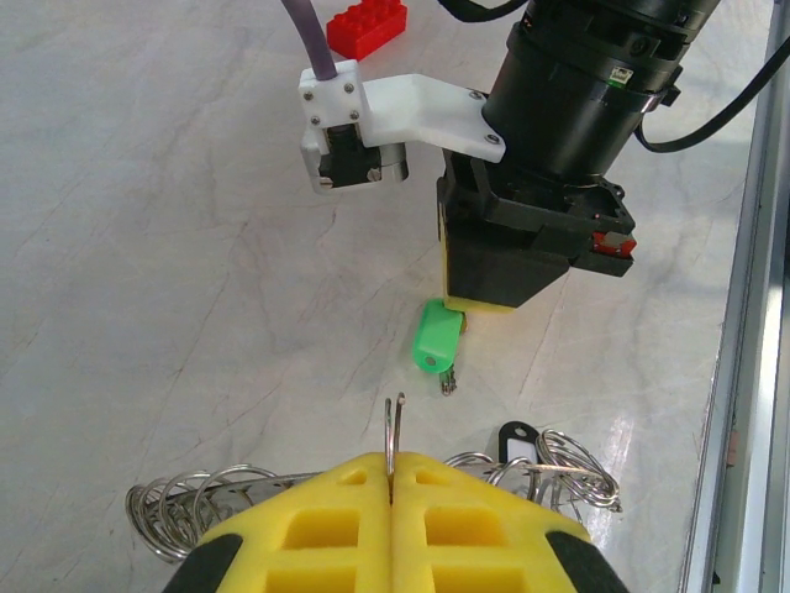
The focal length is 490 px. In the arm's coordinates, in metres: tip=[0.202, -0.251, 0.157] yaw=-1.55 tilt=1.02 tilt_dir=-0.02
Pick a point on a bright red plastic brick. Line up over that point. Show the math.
Bright red plastic brick: pixel (372, 24)
Where the gripper would land: (372, 548)
Error right in the image ≈ -0.004 m
Error up in the image ≈ 0.356 m
Image right, in the arm's axes = (cos(yaw), sin(yaw)) = (cos(-1.55), sin(-1.55)) = (0.021, -1.000)
Image up, in the arm's axes = (-sin(yaw), cos(yaw)) = (1.000, 0.021)
Move = error right × image right + error up × image up = -0.004 × (0.021, -1.000) + 0.356 × (1.000, 0.021) = (0.356, 0.011) m
Target = tip + move = (0.202, -0.251) + (0.356, 0.011) = (0.558, -0.240) m
Length of the move = √(0.356² + 0.011²) = 0.356 m
Lined up to begin with (within 0.02 m)? 0.356 ≥ 0.02, so no
